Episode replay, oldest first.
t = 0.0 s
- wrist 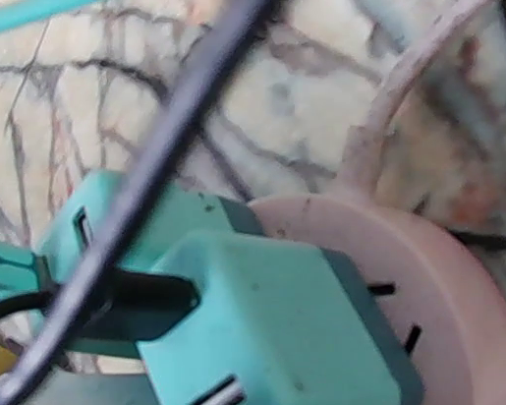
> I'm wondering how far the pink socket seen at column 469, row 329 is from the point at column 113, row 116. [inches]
7 in
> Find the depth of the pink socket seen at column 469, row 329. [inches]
5 in
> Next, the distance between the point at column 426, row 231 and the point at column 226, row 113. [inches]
4 in
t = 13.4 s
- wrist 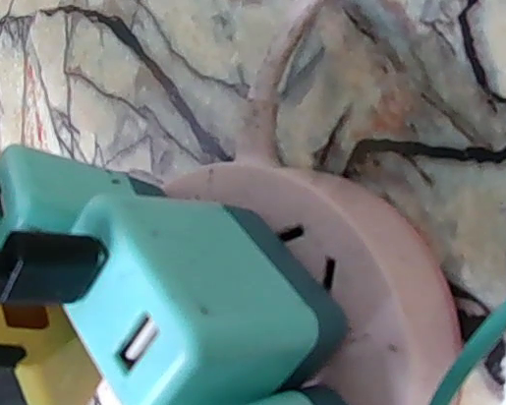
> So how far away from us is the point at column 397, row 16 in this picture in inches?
6 in
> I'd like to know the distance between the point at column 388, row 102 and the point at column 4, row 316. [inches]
4 in
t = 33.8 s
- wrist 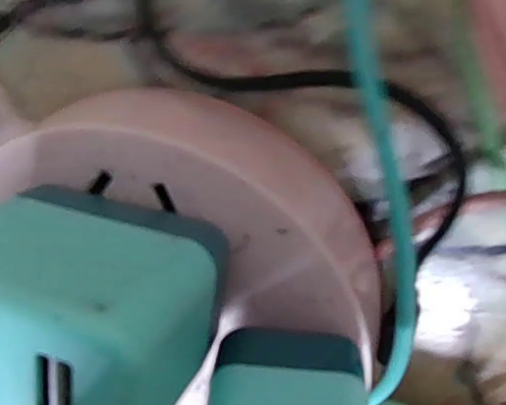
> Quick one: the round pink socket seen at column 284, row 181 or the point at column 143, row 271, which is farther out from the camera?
the round pink socket seen at column 284, row 181
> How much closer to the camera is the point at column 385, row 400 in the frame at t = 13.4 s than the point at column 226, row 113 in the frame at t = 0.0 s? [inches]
3 in
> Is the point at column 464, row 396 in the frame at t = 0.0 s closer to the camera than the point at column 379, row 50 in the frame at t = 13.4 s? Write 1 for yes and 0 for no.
1
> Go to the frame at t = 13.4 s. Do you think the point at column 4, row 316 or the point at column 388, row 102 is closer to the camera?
the point at column 4, row 316
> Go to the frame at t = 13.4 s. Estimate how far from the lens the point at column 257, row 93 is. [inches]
8 in
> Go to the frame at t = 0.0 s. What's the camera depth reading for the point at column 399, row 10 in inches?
7 in
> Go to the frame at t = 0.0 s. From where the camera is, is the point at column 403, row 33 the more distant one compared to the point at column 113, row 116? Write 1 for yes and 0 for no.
0
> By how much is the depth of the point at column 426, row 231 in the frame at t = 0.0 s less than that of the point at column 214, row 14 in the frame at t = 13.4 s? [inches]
3 in
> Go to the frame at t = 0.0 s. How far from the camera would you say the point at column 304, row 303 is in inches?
4 in
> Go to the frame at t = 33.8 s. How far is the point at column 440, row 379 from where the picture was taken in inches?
6 in
